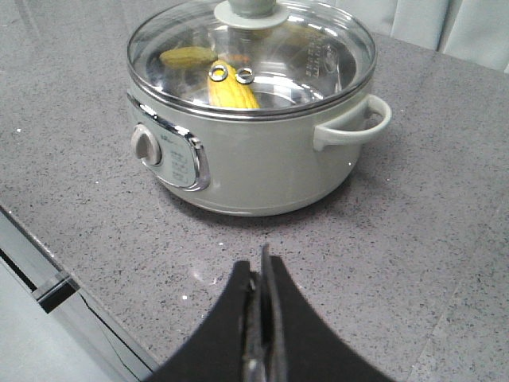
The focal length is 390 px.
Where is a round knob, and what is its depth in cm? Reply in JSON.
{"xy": [144, 143], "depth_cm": 35.1}
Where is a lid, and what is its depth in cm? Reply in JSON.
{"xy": [225, 73], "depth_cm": 35.1}
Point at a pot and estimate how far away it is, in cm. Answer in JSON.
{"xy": [228, 119], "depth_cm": 30.2}
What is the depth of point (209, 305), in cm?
33.7
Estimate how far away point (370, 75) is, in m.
0.34
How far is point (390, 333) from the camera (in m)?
0.32
